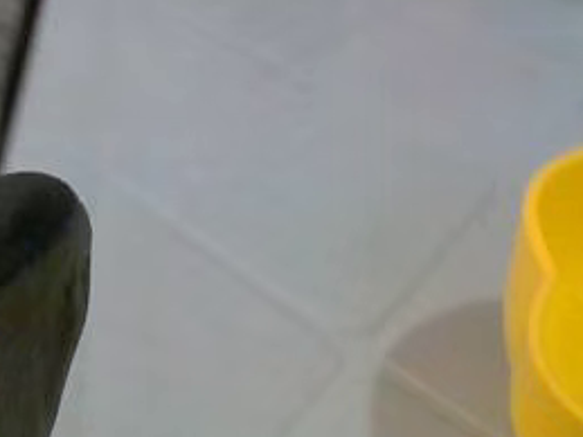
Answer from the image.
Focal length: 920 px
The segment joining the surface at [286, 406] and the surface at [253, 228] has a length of seven centimetres.
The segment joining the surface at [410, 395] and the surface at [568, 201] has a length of six centimetres.
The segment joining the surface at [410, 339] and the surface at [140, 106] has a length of fourteen centimetres.
